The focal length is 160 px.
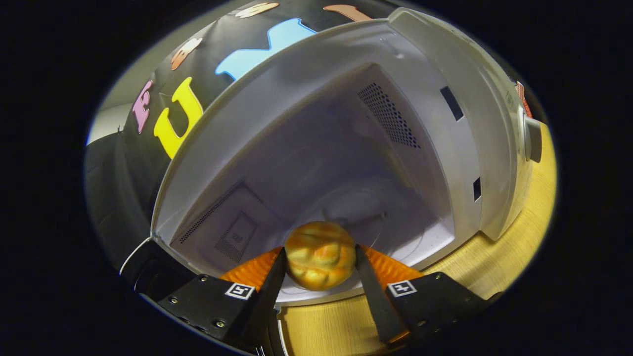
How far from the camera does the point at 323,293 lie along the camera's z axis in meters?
0.147

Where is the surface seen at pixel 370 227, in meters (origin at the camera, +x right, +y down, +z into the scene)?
(0.061, 0.060, 0.187)

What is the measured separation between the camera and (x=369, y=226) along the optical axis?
189mm

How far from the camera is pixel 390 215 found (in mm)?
181

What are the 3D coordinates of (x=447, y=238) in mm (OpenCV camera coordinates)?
(119, 58, 109)

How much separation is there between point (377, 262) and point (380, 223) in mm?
91

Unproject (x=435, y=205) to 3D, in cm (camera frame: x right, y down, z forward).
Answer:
(10.7, 2.3, 12.3)

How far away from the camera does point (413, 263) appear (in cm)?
11.6

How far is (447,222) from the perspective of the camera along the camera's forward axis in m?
0.110

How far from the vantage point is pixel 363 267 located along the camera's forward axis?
0.102 meters

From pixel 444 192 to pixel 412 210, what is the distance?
0.078 meters

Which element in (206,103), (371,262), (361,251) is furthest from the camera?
(206,103)

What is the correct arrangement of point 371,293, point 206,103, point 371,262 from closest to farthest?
point 371,293, point 371,262, point 206,103

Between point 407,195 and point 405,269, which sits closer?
point 405,269

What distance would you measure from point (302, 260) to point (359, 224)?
0.113m

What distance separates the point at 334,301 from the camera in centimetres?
15.5

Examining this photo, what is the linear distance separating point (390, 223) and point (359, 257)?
0.256 feet

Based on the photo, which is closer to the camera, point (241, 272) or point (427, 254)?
point (241, 272)

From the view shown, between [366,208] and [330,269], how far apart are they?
0.418 ft

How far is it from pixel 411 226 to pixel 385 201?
0.187 ft

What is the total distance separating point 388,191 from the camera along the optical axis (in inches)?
8.19

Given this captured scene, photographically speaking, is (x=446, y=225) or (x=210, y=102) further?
(x=210, y=102)

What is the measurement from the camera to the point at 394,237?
154 mm
